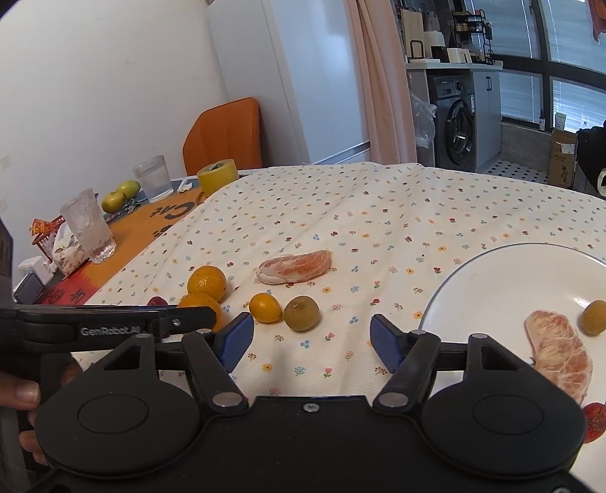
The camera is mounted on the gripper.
From the camera, how far is the spot at (317,74)?
A) 42.3 cm
B) 86.7 cm
-> B)
How do the white plate at (492,288) and the spot at (309,200) compare, which is closer to the camera?
A) the white plate at (492,288)
B) the spot at (309,200)
-> A)
Which has the larger depth value, the spot at (340,355) or the spot at (413,20)?
A) the spot at (340,355)
B) the spot at (413,20)
-> B)
What's the distance from my viewpoint to the spot at (350,294)?
A) 12.1 cm
B) 6.2 cm
C) 23.8 cm
-> C)
The spot at (428,89) — depth?
A) 69.5 cm
B) 22.4 cm
C) 122.5 cm
D) 39.5 cm
-> C)
